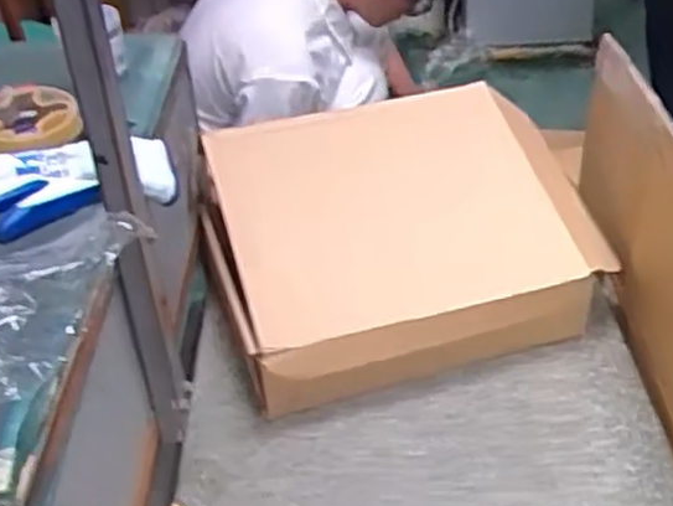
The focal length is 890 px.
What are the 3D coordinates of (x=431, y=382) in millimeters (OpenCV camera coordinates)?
(86, 117, 801)

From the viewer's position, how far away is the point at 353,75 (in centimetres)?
146.8

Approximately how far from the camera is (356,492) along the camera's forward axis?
2.350 ft

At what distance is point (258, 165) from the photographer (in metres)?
0.934

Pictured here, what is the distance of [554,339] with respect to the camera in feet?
2.695

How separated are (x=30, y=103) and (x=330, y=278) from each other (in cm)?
39.5

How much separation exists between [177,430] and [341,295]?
0.352 m

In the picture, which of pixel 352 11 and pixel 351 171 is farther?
pixel 352 11

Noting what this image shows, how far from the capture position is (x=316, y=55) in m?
1.402

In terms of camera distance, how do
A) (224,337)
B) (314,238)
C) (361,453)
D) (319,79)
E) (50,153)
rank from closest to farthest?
1. (50,153)
2. (361,453)
3. (224,337)
4. (314,238)
5. (319,79)

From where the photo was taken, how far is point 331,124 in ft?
2.923

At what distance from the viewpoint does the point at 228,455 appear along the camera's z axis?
0.754 metres

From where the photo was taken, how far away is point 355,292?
1.021 metres

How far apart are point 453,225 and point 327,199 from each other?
0.137 m

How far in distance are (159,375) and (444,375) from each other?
0.263 meters

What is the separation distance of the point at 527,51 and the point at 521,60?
2.8 cm

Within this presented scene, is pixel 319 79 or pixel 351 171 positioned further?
pixel 319 79

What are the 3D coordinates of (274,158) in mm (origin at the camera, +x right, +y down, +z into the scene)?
(-64, -99, 928)

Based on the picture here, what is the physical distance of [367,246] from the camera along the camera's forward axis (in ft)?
3.245

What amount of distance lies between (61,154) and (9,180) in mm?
43

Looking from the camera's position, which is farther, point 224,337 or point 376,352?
point 224,337

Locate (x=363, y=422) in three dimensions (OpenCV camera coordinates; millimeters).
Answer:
(24, 147, 773)

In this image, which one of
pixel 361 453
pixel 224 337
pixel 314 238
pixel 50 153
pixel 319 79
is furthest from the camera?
pixel 319 79
